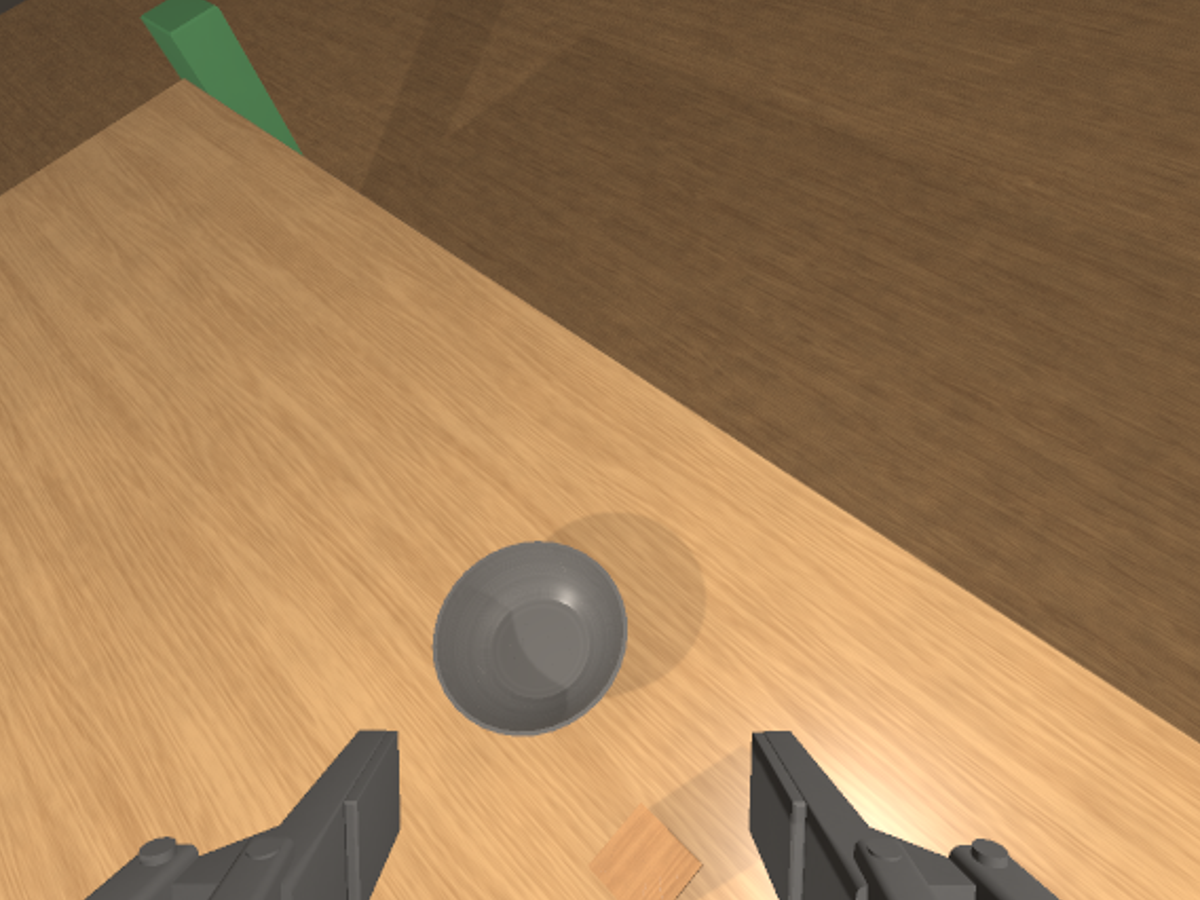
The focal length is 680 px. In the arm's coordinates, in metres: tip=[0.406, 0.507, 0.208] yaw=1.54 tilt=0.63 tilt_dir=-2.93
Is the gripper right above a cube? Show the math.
Cube: pixel (645, 867)
Spot straight below the gripper: (661, 837)
Offset right in the image ≈ -0.010 m
Offset up in the image ≈ -0.014 m
Image right, in the arm's axes = (cos(yaw), sin(yaw)) = (cos(1.54), sin(1.54)) = (0.031, 1.000)
Image up, in the arm's axes = (-sin(yaw), cos(yaw)) = (-1.000, 0.031)
Move = offset right × image right + offset up × image up = -0.010 × (0.031, 1.000) + (-0.014) × (-1.000, 0.031) = (0.014, -0.010) m
New position = tip + move = (0.406, 0.507) + (0.014, -0.010) = (0.420, 0.497) m
Length of the move = √(0.014² + (-0.010)²) = 0.017 m
Lined up (within 0.02 m)? 0.017 < 0.02, so yes
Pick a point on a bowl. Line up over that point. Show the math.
Bowl: pixel (529, 639)
Spot straight below the gripper: (661, 837)
Offset right in the image ≈ -0.090 m
Offset up in the image ≈ 0.130 m
Image right, in the arm's axes = (cos(yaw), sin(yaw)) = (cos(1.54), sin(1.54)) = (0.031, 1.000)
Image up, in the arm's axes = (-sin(yaw), cos(yaw)) = (-1.000, 0.031)
Move = offset right × image right + offset up × image up = -0.090 × (0.031, 1.000) + 0.130 × (-1.000, 0.031) = (-0.133, -0.086) m
New position = tip + move = (0.406, 0.507) + (-0.133, -0.086) = (0.273, 0.421) m
Length of the move = √((-0.133)² + (-0.086)²) = 0.158 m
Lined up to begin with (within 0.02 m)? 0.158 ≥ 0.02, so no
